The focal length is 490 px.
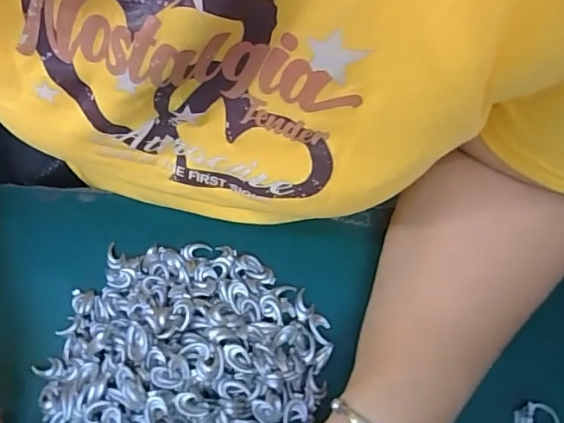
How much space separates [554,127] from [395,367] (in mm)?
132

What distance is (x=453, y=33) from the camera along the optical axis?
16.0cm

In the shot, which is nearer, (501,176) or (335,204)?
(335,204)

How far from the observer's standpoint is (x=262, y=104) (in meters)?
0.21

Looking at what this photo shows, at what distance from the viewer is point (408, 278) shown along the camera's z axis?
0.915 feet

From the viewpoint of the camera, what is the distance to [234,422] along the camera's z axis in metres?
0.28

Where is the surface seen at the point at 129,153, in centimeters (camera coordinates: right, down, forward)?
(-7.9, -3.0, 24.4)

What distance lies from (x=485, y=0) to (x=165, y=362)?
22.9 cm

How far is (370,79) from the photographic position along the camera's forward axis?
0.18m

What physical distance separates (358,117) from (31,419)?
0.829 ft

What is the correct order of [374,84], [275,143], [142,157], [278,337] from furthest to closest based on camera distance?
[278,337]
[142,157]
[275,143]
[374,84]

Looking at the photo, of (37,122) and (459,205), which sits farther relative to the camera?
(459,205)

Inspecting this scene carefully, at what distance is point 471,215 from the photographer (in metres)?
0.28

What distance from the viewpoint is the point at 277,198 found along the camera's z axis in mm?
248

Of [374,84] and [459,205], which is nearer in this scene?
[374,84]

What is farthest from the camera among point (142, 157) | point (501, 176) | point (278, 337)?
point (278, 337)

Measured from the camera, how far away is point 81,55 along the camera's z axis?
7.91 inches

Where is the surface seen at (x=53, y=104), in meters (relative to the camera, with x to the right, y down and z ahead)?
(-0.110, -0.051, 0.220)

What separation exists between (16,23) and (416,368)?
9.66 inches

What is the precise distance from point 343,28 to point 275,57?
0.107 ft

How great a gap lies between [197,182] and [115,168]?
4.8cm

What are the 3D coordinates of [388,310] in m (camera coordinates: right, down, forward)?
(0.055, 0.052, 0.279)

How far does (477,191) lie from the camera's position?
277 millimetres
